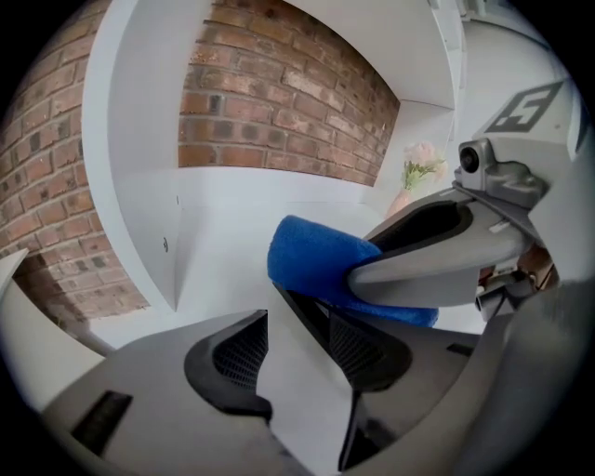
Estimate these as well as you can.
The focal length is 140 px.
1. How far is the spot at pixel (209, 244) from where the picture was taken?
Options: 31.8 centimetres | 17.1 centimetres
17.1 centimetres
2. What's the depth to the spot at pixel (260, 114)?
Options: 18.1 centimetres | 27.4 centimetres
27.4 centimetres
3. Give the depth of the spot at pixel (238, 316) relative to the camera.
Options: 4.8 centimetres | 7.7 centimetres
7.7 centimetres
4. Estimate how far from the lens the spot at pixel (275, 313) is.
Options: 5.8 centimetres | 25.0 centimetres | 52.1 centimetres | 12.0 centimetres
12.0 centimetres
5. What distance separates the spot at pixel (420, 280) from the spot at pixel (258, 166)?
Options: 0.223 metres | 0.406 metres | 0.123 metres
0.406 metres
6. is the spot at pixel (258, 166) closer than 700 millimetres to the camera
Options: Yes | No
Yes
